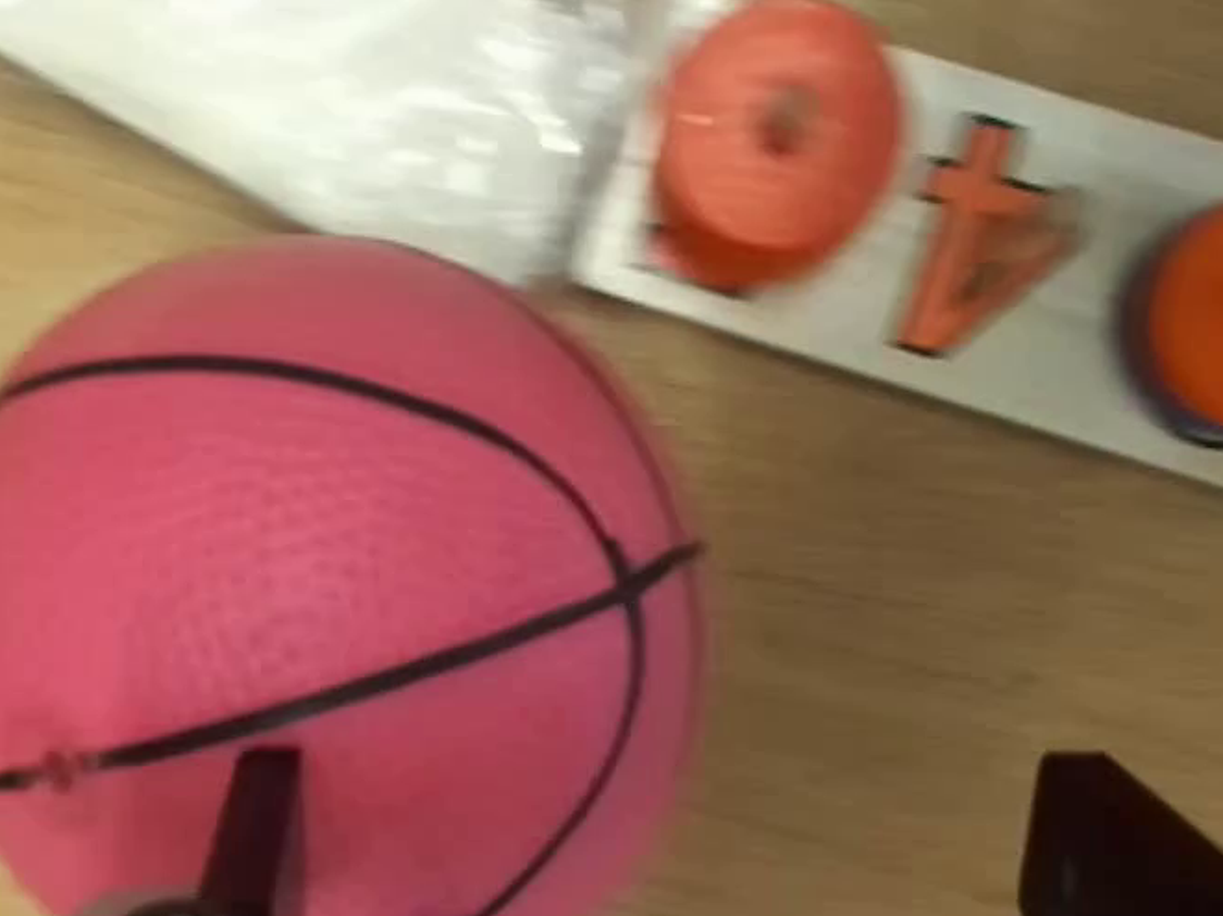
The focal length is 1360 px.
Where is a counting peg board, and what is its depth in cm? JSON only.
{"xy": [1022, 365], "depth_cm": 23.9}
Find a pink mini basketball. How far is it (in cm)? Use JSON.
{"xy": [306, 522], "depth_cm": 15.7}
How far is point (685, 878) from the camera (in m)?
0.272
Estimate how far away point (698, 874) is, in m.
0.272
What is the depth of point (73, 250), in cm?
26.9
